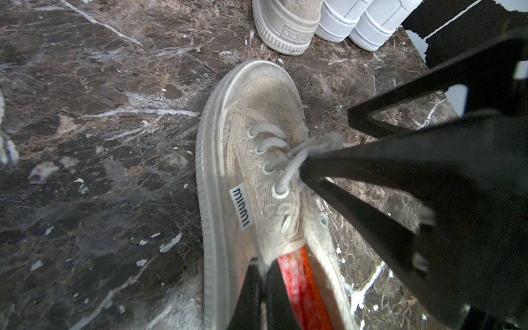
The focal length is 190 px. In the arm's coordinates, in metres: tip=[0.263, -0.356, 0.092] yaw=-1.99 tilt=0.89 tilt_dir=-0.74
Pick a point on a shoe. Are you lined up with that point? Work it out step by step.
Shoe: at (286, 19)
Going straight down, the gripper lands at: (227, 252)
Error right in the image ≈ 0.045 m
Error up in the image ≈ 0.230 m
Image right, in the arm's axes = (cos(yaw), sin(yaw)) = (cos(-1.99), sin(-1.99)) = (-0.407, -0.913)
Image up, in the arm's axes = (-sin(yaw), cos(yaw)) = (0.913, -0.407)
Move = error right × image right + error up × image up = 0.045 × (-0.407, -0.913) + 0.230 × (0.913, -0.407) = (0.192, -0.135) m
Target = tip + move = (0.263, -0.356) + (0.192, -0.135) = (0.455, -0.491) m
Length of the move = √(0.192² + (-0.135)²) = 0.235 m
Lined up (within 0.02 m)? 0.235 ≥ 0.02, so no
